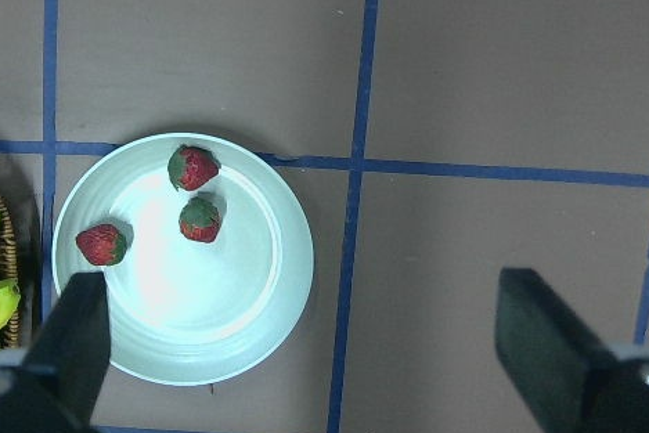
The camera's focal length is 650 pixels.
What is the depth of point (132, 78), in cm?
49.3
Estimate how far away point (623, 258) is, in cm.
50.6
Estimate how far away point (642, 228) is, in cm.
50.2
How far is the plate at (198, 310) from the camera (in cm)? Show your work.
True span ≈ 19.7 cm
Edge pixels: (108, 155), (264, 358)
Span in the image = √((264 − 108)² + (358 − 155)²) = 256 px
Depth = focal length × true span / span in the image = 650 × 19.7 / 256 = 50.0 cm
